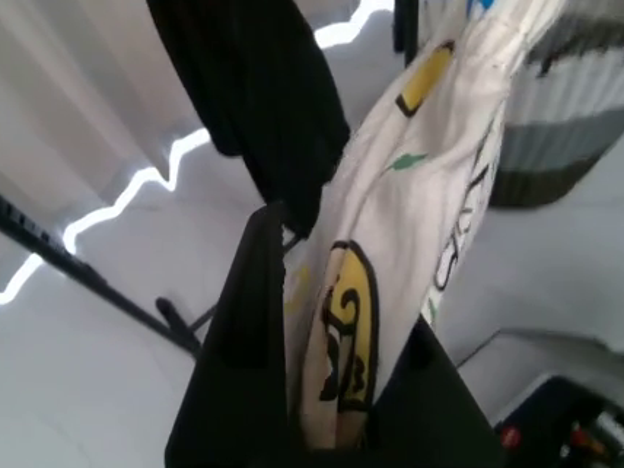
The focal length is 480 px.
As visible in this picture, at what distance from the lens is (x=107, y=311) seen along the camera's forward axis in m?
1.26

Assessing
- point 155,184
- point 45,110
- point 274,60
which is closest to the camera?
point 274,60

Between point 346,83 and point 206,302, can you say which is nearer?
point 206,302

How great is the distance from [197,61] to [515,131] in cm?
64.8

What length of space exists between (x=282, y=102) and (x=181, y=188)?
84.1 centimetres

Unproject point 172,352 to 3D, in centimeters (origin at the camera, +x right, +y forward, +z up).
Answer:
(-35.6, 117.6, -30.3)

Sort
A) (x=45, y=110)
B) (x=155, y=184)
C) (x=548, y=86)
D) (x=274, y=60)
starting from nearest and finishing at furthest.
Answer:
(x=274, y=60) → (x=548, y=86) → (x=45, y=110) → (x=155, y=184)

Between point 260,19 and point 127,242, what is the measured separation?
0.97 m

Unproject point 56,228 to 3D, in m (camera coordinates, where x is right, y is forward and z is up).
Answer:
(-0.765, 1.343, 0.017)

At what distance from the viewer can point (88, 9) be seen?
104.2cm

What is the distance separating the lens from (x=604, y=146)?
105.8 cm

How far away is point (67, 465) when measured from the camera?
1071 millimetres

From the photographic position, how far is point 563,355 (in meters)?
0.81

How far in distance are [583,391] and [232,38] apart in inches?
29.41

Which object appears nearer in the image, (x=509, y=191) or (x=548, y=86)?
(x=548, y=86)

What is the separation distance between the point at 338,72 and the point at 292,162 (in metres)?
0.87

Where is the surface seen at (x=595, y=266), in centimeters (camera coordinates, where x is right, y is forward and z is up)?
(63.8, 113.3, -7.3)

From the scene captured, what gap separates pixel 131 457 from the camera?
106.4 cm

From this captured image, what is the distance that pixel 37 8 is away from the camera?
3.132 feet

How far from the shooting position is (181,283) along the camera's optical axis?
1.27 meters

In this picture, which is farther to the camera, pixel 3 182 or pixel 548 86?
pixel 3 182

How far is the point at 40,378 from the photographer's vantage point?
1.18m

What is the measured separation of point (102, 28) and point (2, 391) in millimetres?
981
